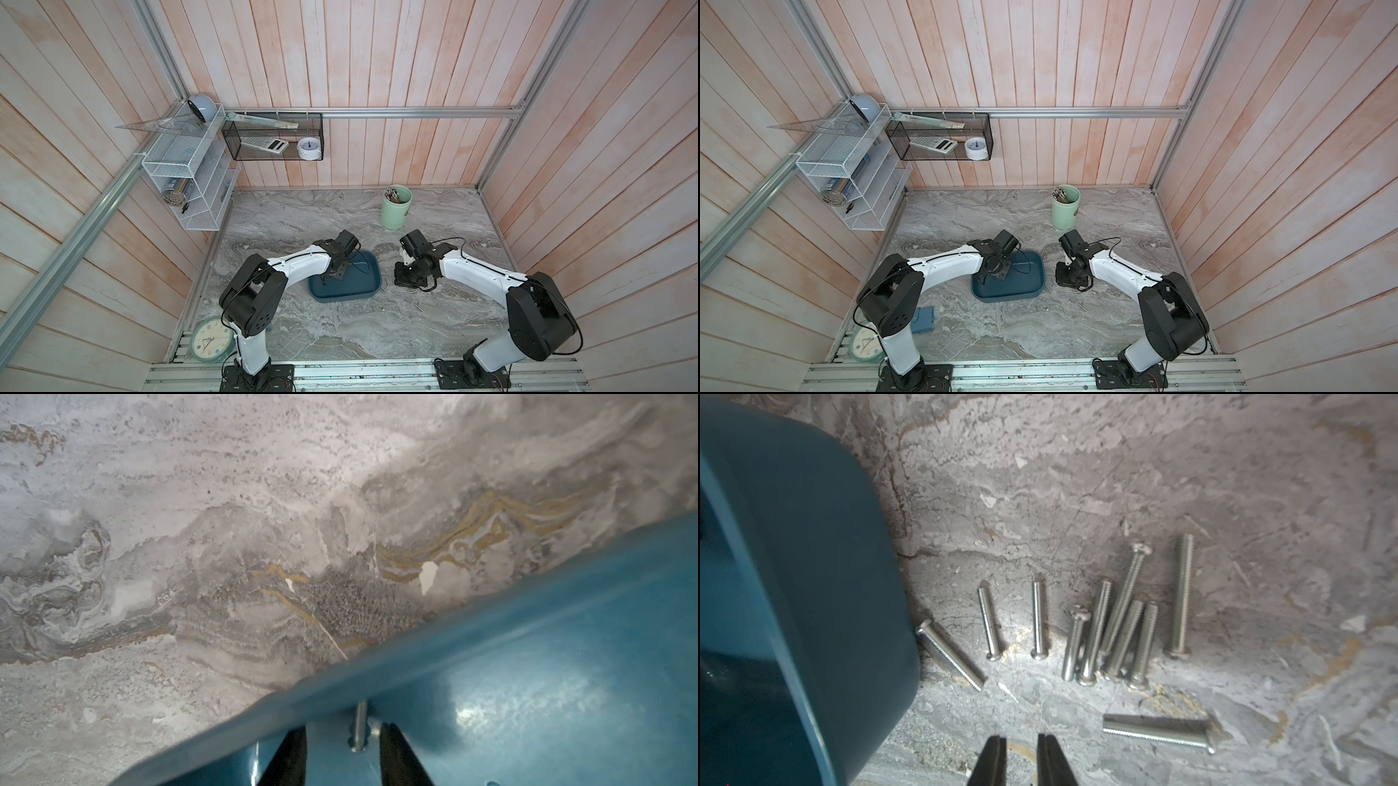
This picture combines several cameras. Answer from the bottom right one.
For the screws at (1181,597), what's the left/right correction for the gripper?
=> 5.6 centimetres to the right.
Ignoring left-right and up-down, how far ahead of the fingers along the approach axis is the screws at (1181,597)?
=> 2.9 centimetres.
